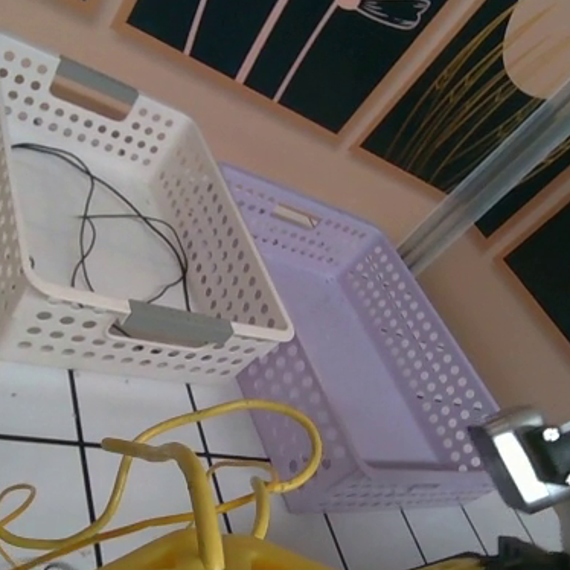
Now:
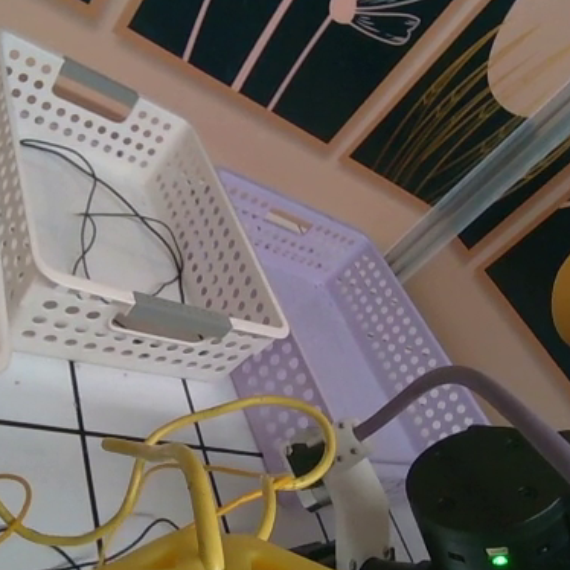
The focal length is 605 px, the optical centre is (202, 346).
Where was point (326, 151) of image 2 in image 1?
[336, 141]
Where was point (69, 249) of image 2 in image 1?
[68, 253]
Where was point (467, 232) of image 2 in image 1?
[484, 220]
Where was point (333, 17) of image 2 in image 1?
[338, 3]
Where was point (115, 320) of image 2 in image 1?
[112, 329]
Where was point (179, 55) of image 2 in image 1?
[180, 49]
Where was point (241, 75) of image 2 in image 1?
[245, 67]
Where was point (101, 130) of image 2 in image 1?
[101, 129]
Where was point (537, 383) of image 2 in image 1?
[559, 375]
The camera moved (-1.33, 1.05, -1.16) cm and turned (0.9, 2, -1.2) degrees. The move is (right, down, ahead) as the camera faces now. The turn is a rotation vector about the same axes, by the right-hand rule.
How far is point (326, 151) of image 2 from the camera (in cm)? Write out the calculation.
Match in image 1: (336, 141)
Lens distortion: small
With the camera's turn undone = (336, 141) rotated by (-0.9, -2, 1.2) degrees = (317, 156)
Parallax in x = 317 - 326 = -9 px, too small to triangulate
Depth by eye: about 79.1 cm
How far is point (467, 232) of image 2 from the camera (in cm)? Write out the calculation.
Match in image 1: (484, 220)
Lens distortion: small
With the camera's turn undone = (484, 220) rotated by (-0.9, -2, 1.2) degrees = (460, 237)
Parallax in x = 460 - 467 = -7 px, too small to triangulate
Depth by eye: about 92.5 cm
